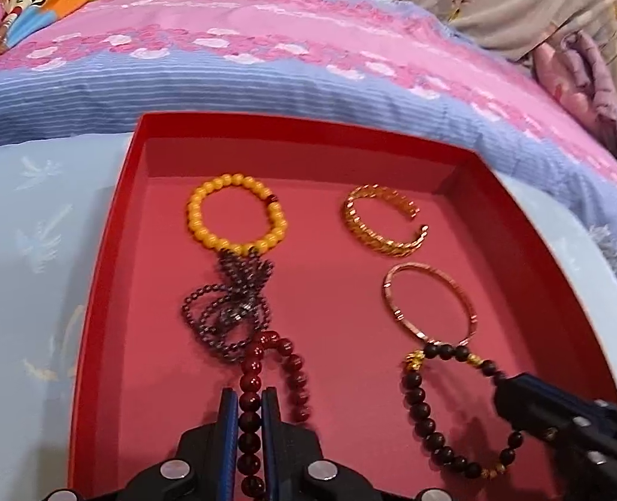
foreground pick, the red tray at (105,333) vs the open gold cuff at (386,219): The red tray
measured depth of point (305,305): 7 in
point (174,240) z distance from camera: 7 in
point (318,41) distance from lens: 17 in
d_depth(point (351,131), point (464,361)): 2 in
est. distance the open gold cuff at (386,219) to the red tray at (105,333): 7 in
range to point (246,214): 8 in
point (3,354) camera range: 5 in
